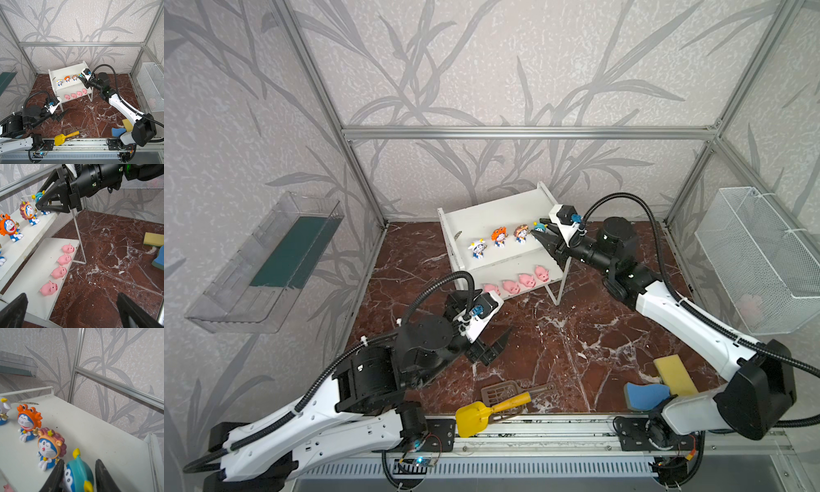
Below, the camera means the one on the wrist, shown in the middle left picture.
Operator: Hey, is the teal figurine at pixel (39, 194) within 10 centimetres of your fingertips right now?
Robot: no
